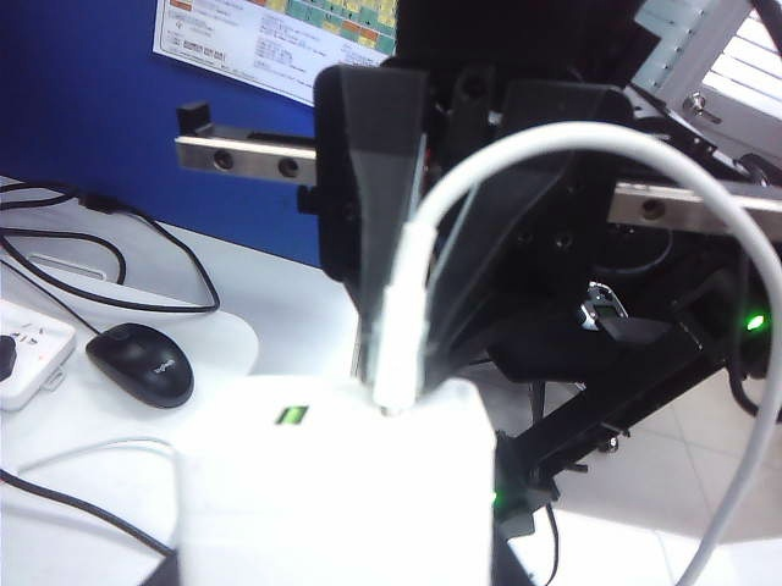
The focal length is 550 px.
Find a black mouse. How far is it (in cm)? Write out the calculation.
Position in the image: (139, 363)
Opposite edges: (107, 330), (187, 398)
Apparent size = √((187 - 107)² + (398 - 330)²) = 105 px
Real size ≈ 10.3 cm
Distance = focal length × real size / apparent size = 550 × 10.3 / 105 = 54.0 cm
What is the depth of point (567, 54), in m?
0.132
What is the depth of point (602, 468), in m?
1.711
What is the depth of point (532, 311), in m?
0.144
